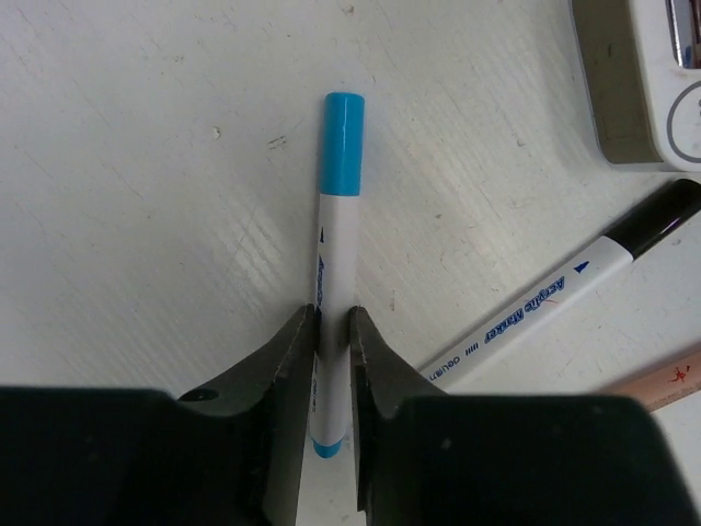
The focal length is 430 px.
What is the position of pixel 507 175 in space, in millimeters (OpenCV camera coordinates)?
(51, -30, 139)

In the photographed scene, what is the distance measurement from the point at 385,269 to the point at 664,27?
3.88 inches

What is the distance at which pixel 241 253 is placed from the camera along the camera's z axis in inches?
5.71

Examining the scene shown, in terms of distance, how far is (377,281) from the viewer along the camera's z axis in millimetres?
147

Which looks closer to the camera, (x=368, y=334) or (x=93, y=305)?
(x=368, y=334)

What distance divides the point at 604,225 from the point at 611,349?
0.149 feet

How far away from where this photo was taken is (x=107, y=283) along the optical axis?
0.484ft

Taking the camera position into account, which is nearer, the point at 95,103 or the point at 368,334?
the point at 368,334

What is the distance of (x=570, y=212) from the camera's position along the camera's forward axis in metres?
0.142

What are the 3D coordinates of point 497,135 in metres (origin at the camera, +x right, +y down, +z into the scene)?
(0.047, -0.043, 0.136)

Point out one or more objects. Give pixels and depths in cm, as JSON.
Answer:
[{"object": "black-capped marker", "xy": [548, 296], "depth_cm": 14.2}, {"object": "blue-capped marker", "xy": [334, 241], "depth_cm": 13.6}]

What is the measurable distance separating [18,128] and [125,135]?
0.034 meters

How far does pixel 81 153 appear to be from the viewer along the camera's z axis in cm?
13.8

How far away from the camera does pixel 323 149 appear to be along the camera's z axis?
0.438 ft

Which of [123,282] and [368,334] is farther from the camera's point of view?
[123,282]

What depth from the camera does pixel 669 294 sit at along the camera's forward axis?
0.148 meters

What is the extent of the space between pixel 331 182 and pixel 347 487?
0.381 ft

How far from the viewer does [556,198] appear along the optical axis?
14.1 centimetres
